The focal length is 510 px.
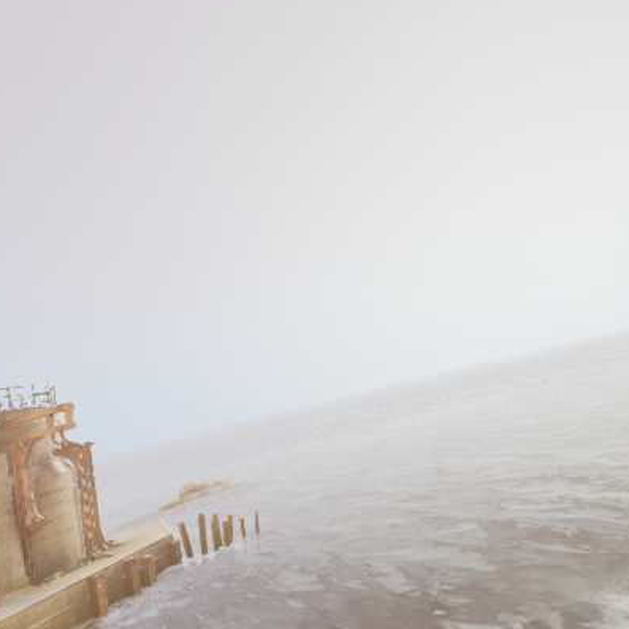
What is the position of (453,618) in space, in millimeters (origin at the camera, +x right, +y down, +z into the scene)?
(4108, 8677, 14490)

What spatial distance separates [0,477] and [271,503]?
22766 mm

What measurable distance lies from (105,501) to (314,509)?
56.4 metres

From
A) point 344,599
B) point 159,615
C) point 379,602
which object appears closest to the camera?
point 379,602

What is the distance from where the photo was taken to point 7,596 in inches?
830

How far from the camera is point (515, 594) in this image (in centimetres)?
1470

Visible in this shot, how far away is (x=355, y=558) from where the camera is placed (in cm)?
2227

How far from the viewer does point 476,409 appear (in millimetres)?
74611

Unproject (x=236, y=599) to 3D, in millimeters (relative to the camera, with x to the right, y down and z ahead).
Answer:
(-2815, 11346, 21529)

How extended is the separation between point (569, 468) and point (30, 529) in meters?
25.7

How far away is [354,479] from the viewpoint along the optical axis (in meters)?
42.2

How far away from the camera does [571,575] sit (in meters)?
14.8

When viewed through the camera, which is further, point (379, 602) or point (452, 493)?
point (452, 493)

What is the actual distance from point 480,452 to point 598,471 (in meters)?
14.5

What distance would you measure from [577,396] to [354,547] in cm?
4513

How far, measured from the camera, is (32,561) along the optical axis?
22444mm

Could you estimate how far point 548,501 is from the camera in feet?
73.0

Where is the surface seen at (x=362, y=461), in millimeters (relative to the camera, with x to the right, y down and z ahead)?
(5233, 14662, 51097)

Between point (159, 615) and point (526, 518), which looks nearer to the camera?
point (526, 518)

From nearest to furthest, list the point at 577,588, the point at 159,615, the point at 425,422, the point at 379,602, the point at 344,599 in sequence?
1. the point at 577,588
2. the point at 379,602
3. the point at 344,599
4. the point at 159,615
5. the point at 425,422

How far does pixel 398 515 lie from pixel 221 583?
917cm

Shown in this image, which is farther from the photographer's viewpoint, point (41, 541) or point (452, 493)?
point (452, 493)

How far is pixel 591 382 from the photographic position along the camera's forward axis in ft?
230
